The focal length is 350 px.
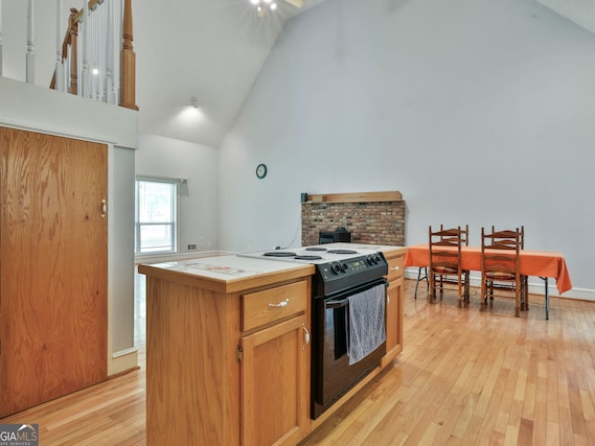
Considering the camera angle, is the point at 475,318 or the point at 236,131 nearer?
the point at 475,318

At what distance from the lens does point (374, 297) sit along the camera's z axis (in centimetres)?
211

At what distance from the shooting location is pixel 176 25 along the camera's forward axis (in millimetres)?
6543

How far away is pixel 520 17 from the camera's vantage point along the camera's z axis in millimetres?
4986

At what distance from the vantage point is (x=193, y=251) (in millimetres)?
8979

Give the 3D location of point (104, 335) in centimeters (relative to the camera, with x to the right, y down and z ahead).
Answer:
(-132, 77, 239)

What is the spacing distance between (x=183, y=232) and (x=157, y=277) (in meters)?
7.54

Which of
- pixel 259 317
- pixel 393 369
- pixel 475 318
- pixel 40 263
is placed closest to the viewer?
pixel 259 317

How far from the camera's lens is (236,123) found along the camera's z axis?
9.12 m

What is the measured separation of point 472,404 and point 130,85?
3182 mm

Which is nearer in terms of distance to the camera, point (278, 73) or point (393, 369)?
point (393, 369)

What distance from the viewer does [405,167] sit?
6.20 m

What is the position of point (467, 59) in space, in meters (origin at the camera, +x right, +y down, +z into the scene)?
(2.75, -2.64, 5.50)

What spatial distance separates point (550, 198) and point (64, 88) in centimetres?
573

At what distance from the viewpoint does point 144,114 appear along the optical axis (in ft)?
24.9

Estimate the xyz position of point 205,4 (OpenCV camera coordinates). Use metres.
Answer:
(-1.72, -4.11, 6.54)

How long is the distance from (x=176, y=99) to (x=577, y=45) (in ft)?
23.8

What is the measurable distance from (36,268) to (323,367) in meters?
1.78

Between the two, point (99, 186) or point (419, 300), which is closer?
point (99, 186)

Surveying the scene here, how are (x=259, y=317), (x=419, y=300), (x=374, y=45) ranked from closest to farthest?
(x=259, y=317) < (x=419, y=300) < (x=374, y=45)

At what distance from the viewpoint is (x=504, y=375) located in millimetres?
2442

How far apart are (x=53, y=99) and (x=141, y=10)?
4.90 m

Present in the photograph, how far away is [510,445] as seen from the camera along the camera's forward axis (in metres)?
1.69
